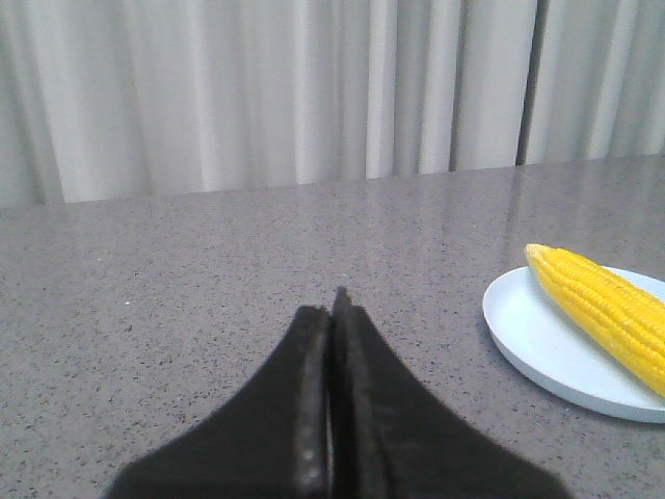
[request] Tell me the distance from the viewpoint to the spot at (431, 258).
A) 317 millimetres
B) 527 millimetres
[reply] B
[request] Distance of the spot at (410, 27) from the lens?
A) 447 millimetres
B) 717 millimetres
C) 1149 millimetres
[reply] B
[request] How much distance separates the camera from the spot at (346, 167)?
A) 266 millimetres
B) 780 millimetres
C) 155 millimetres
D) 455 millimetres
[reply] B
